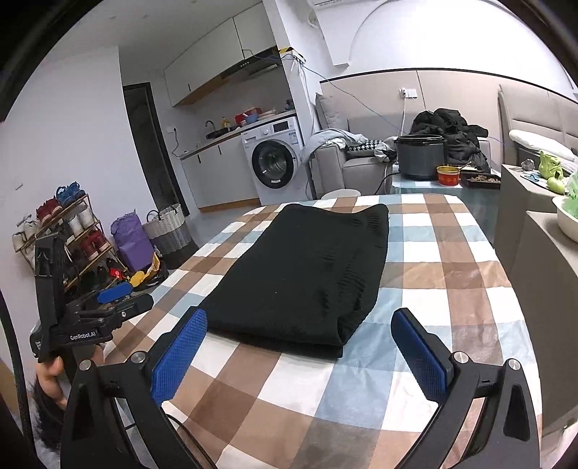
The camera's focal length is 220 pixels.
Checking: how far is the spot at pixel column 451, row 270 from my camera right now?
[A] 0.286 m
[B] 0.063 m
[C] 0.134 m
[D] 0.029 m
[A] 0.286 m

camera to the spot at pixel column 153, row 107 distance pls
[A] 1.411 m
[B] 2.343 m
[B] 2.343 m

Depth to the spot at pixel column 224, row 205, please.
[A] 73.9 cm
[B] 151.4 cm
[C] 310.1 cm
[C] 310.1 cm

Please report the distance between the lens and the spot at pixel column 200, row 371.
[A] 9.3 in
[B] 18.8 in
[A] 9.3 in

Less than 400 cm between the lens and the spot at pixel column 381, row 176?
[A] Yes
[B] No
[A] Yes

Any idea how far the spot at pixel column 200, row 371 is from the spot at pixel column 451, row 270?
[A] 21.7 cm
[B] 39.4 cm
[B] 39.4 cm

